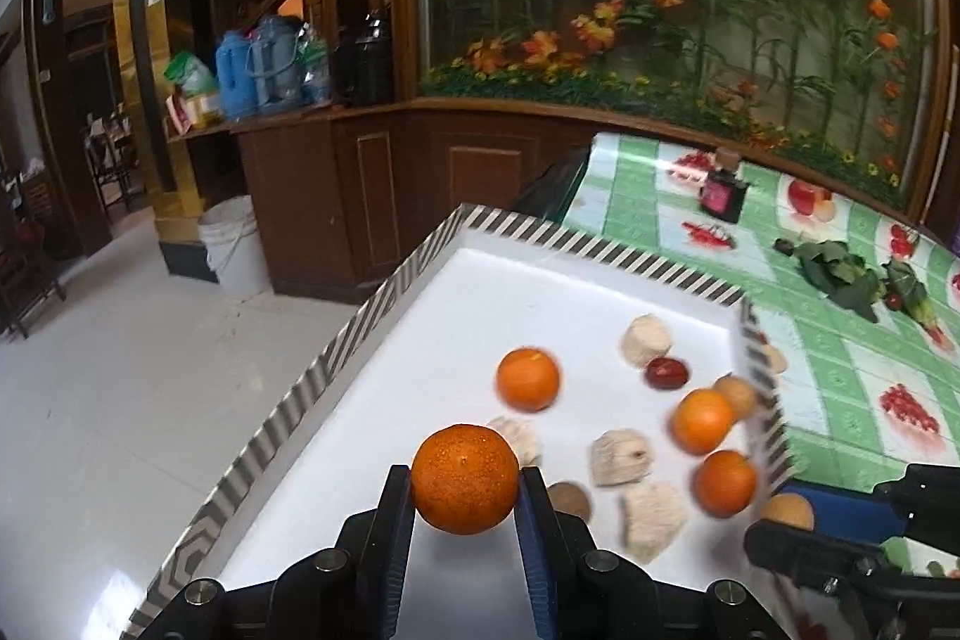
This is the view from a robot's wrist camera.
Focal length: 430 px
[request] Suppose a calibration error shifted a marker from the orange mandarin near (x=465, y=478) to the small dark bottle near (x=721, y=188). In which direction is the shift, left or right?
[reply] right
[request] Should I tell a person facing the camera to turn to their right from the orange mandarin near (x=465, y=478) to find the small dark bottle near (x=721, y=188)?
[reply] no
